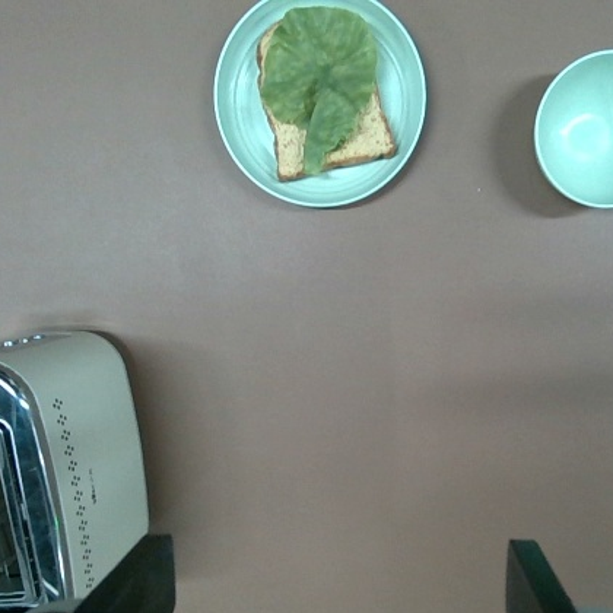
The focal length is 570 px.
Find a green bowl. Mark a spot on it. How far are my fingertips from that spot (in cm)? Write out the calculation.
Where the fingertips would meet: pixel (341, 570), depth: about 16.4 cm
Green bowl: pixel (610, 124), depth: about 54.1 cm
Ahead = object depth - fingertip depth = 54.1 - 16.4 = 37.7 cm
Right of the fingertips: about 23.6 cm
Down from the fingertips: about -28.6 cm
Distance = sqrt(ahead^2 + right^2 + down^2) = sqrt(37.7^2 + 23.6^2 + (-28.6)^2) = 52.9 cm
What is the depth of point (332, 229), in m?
0.571
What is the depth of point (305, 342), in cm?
59.1
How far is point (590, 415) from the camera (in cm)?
60.1
